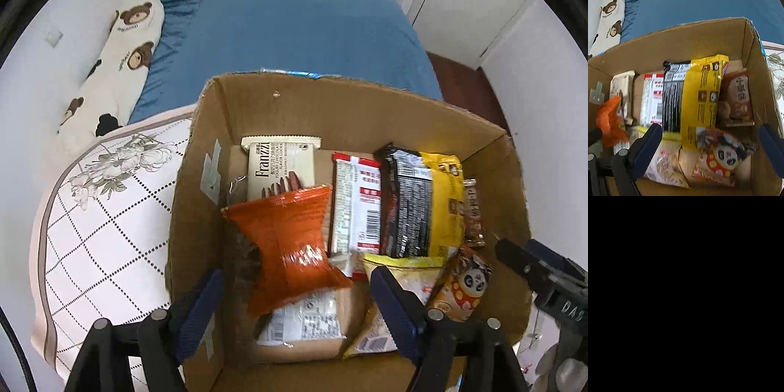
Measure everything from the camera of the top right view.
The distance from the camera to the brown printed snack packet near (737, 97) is 18 cm.
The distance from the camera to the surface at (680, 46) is 19 cm.
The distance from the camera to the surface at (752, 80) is 16 cm.
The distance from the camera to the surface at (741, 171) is 18 cm.
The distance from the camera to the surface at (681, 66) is 22 cm.
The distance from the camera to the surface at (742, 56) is 20 cm.
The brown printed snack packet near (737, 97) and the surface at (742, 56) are 7 cm apart.
